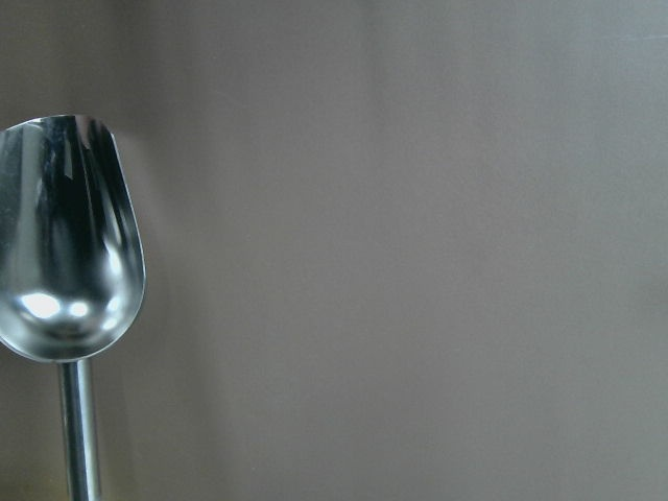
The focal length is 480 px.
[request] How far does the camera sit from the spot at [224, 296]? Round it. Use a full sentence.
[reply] The spot at [224, 296] appears at a camera distance of 34 cm.
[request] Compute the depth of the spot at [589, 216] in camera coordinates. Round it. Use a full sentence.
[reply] The spot at [589, 216] sits 35 cm from the camera.
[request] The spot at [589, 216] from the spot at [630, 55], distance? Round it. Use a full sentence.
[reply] The straight-line distance between the spot at [589, 216] and the spot at [630, 55] is 11 cm.
